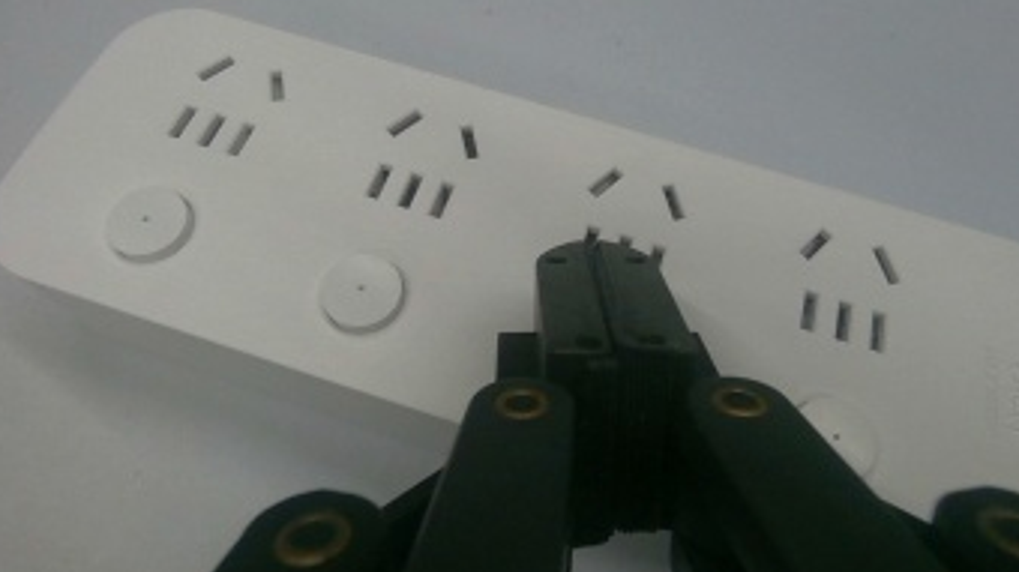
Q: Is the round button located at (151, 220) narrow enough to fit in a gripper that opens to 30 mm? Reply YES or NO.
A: YES
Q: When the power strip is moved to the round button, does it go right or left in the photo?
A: left
